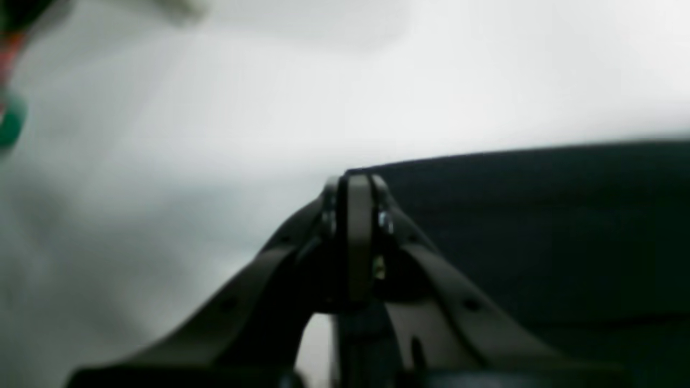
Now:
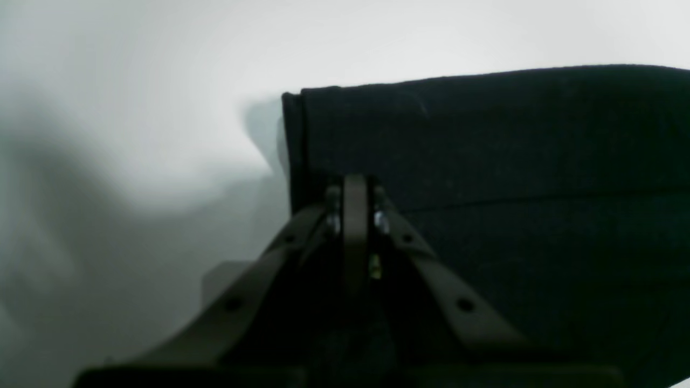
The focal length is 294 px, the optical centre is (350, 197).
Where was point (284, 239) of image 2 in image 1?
on the gripper
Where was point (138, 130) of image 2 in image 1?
hidden
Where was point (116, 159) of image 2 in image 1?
hidden
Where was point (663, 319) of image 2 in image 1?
out of view
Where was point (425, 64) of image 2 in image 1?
hidden
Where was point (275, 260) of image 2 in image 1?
on the gripper
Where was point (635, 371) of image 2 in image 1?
out of view
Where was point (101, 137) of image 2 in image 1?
hidden
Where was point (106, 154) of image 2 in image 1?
hidden
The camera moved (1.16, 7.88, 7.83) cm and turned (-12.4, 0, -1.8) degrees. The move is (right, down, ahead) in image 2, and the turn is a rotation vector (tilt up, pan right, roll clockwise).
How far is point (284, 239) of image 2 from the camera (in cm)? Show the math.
Match in image 1: it moves with the camera, so can't triangulate
Estimated depth ≈ 8.9 cm
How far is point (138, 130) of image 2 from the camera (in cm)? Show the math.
Match in image 1: hidden, so can't triangulate
Estimated depth ≈ 15.6 cm
